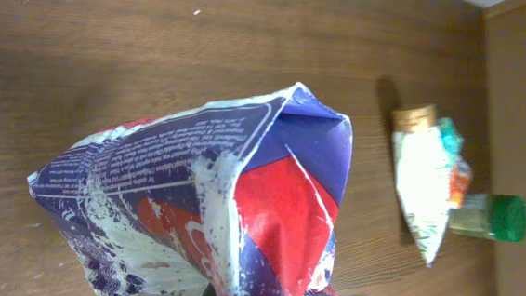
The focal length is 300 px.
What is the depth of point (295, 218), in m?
0.073
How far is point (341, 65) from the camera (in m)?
0.365
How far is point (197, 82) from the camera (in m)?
0.272
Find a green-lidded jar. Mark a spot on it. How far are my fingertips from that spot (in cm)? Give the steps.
Where the fingertips would meet: at (248, 277), depth ≈ 9.5 cm
Green-lidded jar: at (492, 215), depth ≈ 41.9 cm
Ahead = object depth − fingertip depth = 41.9 − 9.5 = 32.4 cm
Right of the fingertips ≈ 34.2 cm
Down from the fingertips ≈ 3.4 cm
Straight-line distance = √(ahead² + right² + down²) = √(32.4² + 34.2² + 3.4²) = 47.2 cm
